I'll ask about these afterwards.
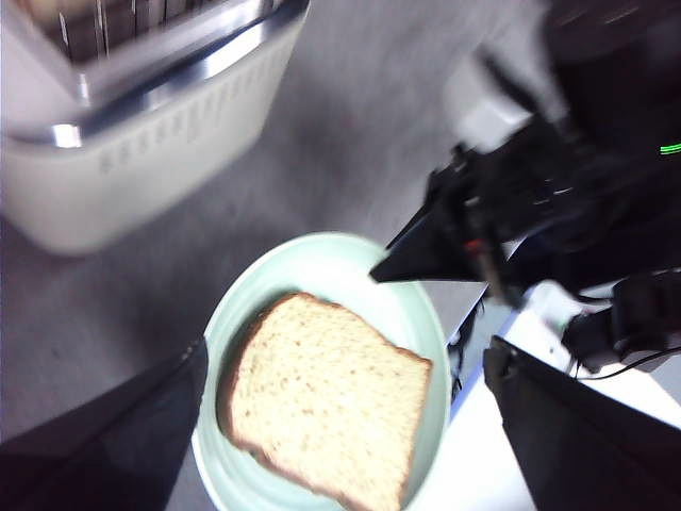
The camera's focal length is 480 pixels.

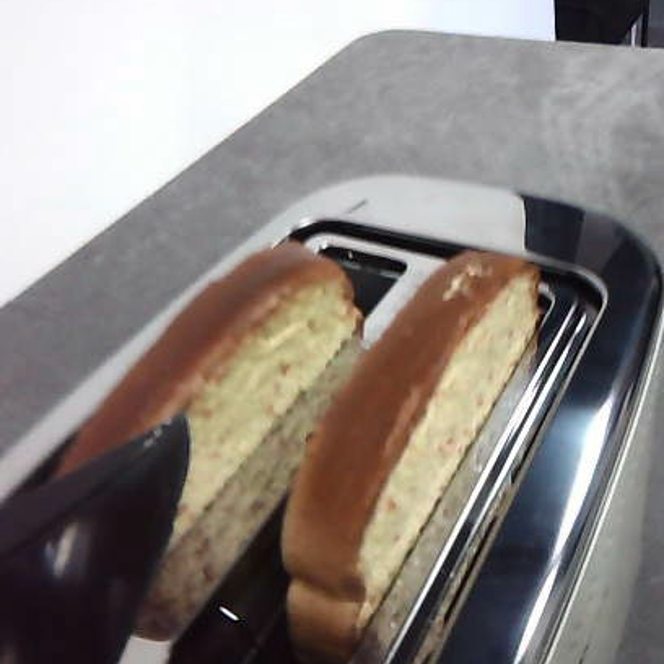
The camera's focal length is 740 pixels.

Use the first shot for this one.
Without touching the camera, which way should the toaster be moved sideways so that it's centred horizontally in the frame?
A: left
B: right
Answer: B
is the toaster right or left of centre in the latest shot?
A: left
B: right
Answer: B
